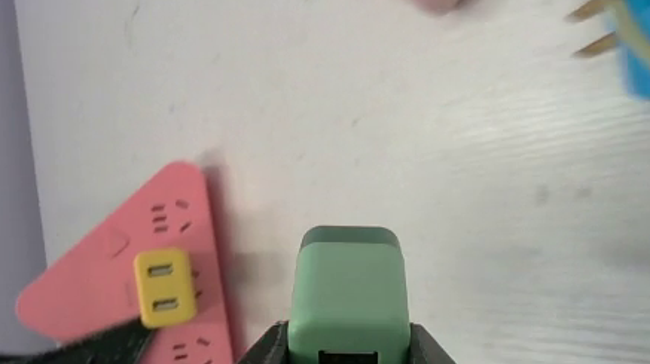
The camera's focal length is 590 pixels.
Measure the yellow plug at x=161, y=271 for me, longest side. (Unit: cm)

3.9

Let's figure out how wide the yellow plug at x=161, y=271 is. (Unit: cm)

2.8

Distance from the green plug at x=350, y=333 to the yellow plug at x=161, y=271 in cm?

21.1

